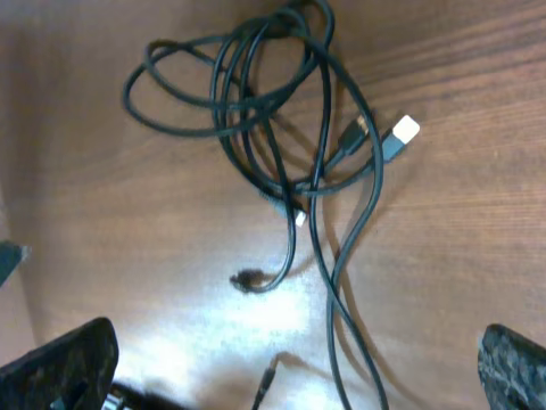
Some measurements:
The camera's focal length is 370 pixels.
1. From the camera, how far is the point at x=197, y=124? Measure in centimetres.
37.5 centimetres
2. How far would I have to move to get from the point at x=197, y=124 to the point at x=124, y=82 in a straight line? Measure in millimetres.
140 millimetres
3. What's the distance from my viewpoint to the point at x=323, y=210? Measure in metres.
0.290 metres
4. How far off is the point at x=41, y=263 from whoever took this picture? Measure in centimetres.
76.2 centimetres
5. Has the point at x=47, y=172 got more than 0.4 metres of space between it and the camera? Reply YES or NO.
YES
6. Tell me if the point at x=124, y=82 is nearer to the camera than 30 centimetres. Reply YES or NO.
NO
